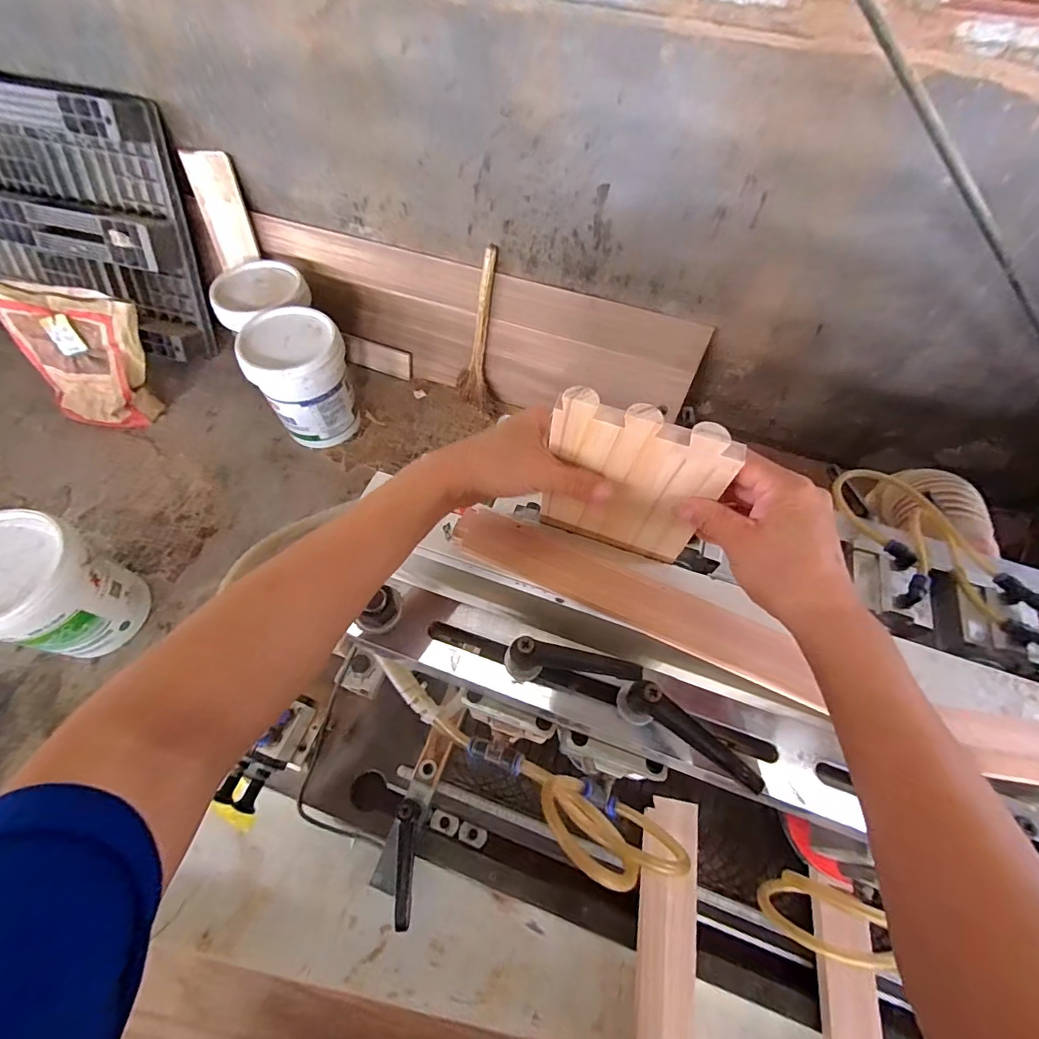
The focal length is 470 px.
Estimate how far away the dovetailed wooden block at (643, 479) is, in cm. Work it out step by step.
Edge pixels: (552, 411), (743, 466)
Real size ≈ 14.7 cm
Size in the image = √((743 − 552)² + (466 − 411)²) = 199 px
Depth = focal length × real size ÷ size in the image = 470 × 14.7 ÷ 199 = 34.7 cm
